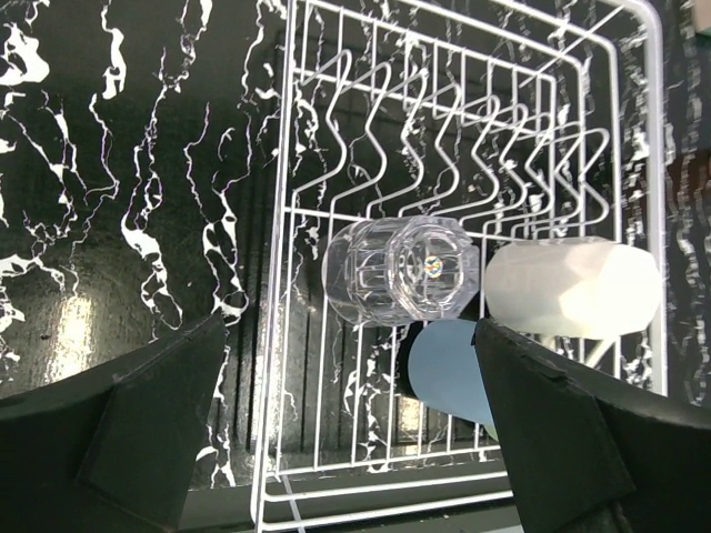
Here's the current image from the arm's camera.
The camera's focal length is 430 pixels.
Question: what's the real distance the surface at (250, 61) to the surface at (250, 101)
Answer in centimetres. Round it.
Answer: 3 cm

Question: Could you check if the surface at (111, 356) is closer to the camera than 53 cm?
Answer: Yes

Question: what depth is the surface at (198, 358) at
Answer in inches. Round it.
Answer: 5 in

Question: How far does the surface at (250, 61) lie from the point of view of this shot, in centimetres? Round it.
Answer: 34 cm

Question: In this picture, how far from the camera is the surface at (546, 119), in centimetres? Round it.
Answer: 46 cm

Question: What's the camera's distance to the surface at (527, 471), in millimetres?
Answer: 107 mm

